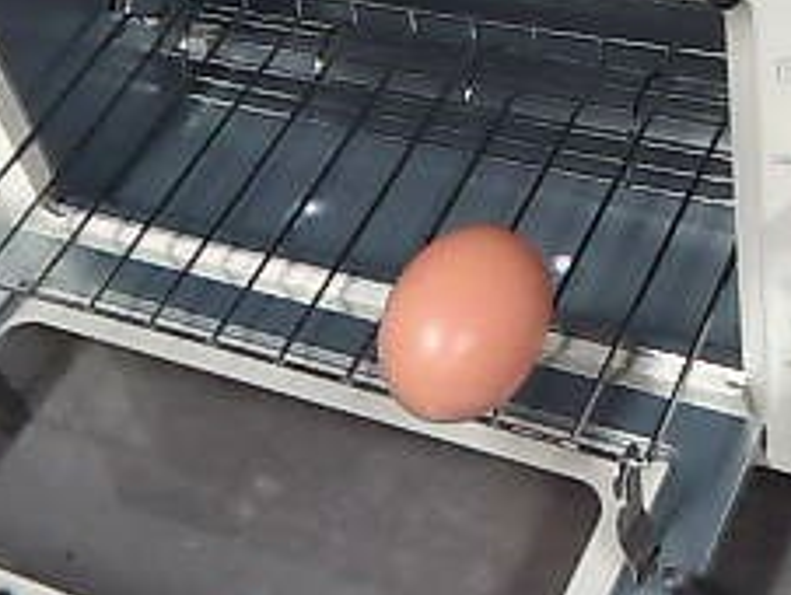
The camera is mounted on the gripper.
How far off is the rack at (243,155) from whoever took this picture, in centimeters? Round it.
62 cm

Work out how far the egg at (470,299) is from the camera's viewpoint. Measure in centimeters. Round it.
42 cm

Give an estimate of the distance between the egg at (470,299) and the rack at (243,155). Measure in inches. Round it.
9 in

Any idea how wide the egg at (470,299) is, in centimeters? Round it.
4 cm

